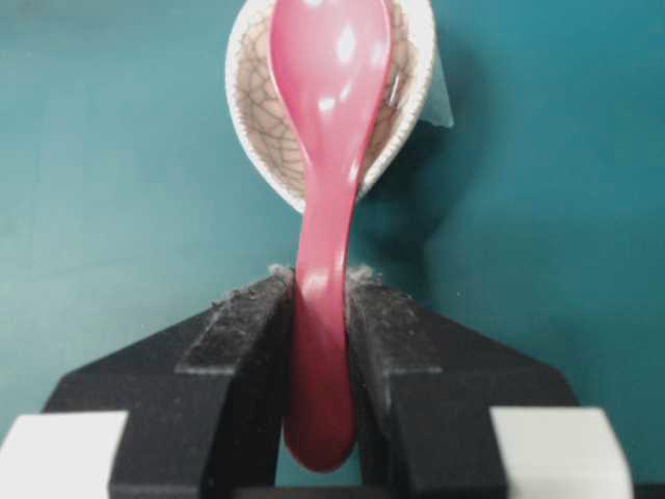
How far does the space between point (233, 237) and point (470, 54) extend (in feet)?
0.32

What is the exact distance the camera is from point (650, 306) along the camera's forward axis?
6.90 inches

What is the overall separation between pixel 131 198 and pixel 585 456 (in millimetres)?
182

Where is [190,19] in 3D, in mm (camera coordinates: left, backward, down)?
(51, -252, -90)

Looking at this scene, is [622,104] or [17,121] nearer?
[622,104]

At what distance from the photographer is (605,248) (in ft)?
0.60

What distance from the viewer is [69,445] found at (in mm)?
73

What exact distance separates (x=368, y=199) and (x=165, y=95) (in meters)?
0.09

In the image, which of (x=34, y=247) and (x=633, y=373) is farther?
(x=34, y=247)

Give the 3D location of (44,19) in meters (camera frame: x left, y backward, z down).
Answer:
(0.113, -0.269, -0.096)

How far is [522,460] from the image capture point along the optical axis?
0.234ft

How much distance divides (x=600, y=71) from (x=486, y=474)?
172mm

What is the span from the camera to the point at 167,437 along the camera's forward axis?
7.4 centimetres

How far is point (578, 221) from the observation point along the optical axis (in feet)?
0.62

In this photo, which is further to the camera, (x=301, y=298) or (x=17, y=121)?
(x=17, y=121)

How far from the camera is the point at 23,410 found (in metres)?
0.20

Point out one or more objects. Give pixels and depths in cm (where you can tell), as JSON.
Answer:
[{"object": "spoon", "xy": [323, 156]}, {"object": "speckled dish", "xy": [255, 104], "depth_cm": 20.3}]

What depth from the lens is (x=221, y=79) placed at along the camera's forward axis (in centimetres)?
23.7
